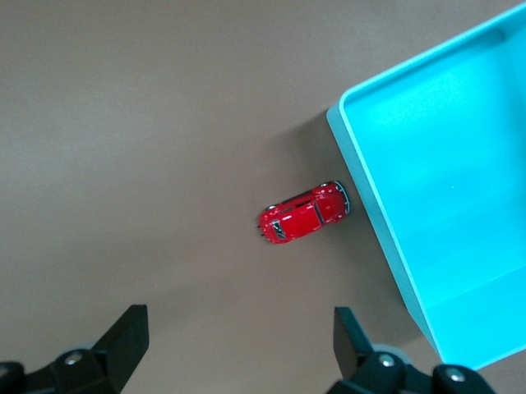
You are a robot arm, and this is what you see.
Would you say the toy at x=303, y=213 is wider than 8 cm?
No
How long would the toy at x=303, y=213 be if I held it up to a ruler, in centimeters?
11.2 cm
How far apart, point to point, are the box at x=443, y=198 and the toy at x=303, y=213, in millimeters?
186 mm
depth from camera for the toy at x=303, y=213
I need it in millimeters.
364 mm
